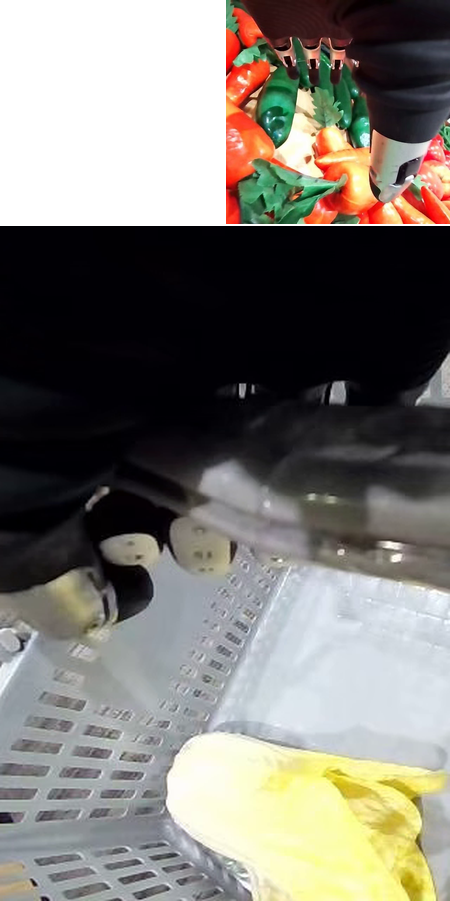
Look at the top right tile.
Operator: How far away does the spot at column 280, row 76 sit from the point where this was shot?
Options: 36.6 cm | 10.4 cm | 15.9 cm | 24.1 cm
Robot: 24.1 cm
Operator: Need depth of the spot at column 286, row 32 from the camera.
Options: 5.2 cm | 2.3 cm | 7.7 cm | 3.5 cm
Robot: 7.7 cm
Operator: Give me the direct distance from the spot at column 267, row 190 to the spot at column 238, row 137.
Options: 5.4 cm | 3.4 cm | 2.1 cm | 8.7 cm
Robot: 5.4 cm
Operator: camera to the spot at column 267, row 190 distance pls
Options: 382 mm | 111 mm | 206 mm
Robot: 111 mm
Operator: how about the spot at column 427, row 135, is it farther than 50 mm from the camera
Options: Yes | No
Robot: Yes
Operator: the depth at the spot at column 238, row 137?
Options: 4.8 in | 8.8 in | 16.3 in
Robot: 4.8 in
